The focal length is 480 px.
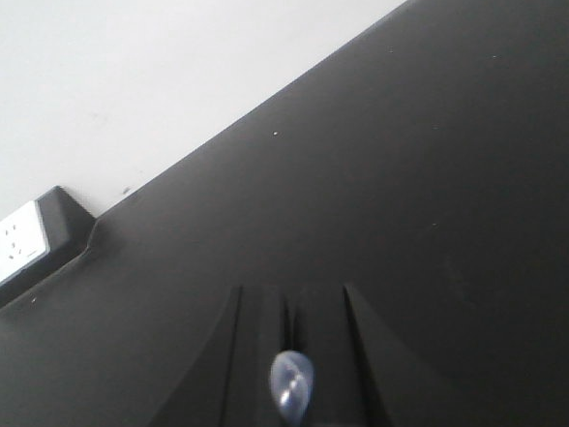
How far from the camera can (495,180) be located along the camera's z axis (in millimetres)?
270

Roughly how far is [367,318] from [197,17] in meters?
0.55

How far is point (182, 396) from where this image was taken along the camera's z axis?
0.265ft

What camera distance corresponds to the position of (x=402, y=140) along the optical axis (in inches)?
14.12

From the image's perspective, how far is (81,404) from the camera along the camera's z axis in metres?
0.35

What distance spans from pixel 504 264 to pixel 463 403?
0.563 feet

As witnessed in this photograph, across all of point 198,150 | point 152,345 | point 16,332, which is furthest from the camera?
point 198,150

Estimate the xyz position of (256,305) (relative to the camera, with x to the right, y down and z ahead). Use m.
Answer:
(-0.006, 0.020, 0.106)

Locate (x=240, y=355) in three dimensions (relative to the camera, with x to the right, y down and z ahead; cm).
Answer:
(-0.8, 2.7, 9.2)

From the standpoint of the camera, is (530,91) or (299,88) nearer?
(530,91)

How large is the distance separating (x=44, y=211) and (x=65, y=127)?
11.1 centimetres

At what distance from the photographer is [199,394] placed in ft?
0.27

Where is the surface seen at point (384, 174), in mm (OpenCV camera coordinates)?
(72, -28, 339)

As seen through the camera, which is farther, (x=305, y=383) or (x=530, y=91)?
(x=530, y=91)

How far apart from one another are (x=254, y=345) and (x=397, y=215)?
22.0 centimetres

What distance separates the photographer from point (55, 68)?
0.57 meters

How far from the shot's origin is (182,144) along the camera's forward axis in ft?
2.12

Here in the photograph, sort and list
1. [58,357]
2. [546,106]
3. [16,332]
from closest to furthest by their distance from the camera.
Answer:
[546,106], [58,357], [16,332]

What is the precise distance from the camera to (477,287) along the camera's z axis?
22.6 cm

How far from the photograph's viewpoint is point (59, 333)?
0.46 metres

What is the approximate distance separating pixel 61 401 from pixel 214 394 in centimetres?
34.2

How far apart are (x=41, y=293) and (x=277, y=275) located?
36.2 cm

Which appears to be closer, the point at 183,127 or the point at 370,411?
the point at 370,411
